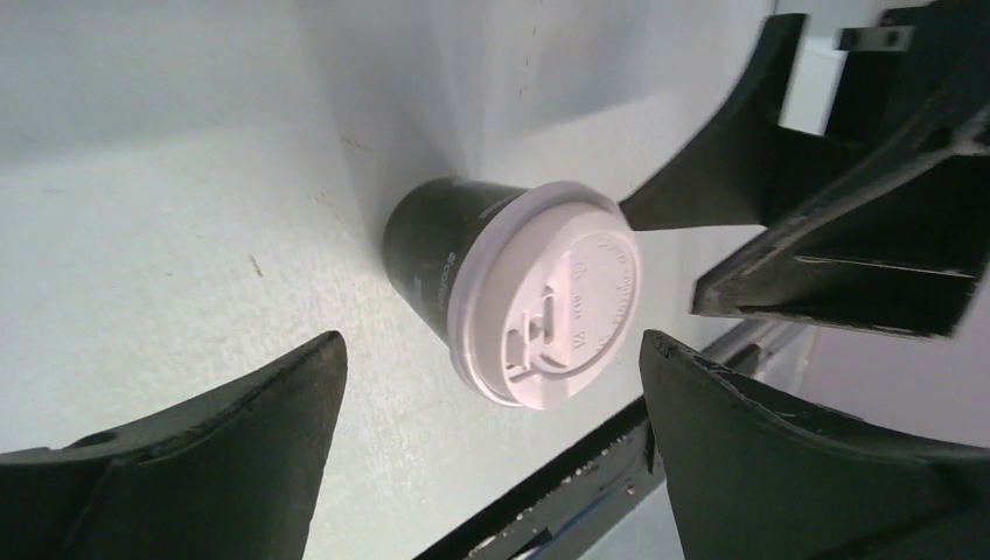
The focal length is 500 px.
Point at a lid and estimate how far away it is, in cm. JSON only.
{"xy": [555, 303], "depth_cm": 17.3}
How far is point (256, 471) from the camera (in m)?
0.093
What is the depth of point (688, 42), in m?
0.334
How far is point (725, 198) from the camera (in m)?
0.252
